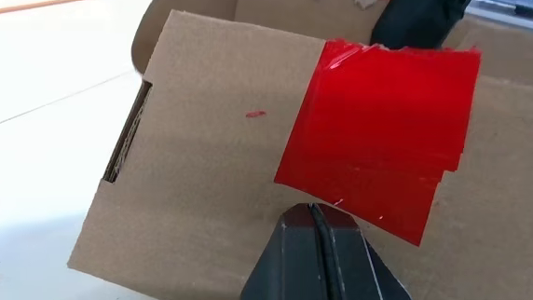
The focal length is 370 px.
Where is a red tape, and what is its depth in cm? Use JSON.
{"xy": [379, 131], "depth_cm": 10.0}
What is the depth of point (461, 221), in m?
0.10
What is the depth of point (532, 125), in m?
0.10
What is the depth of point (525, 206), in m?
0.09
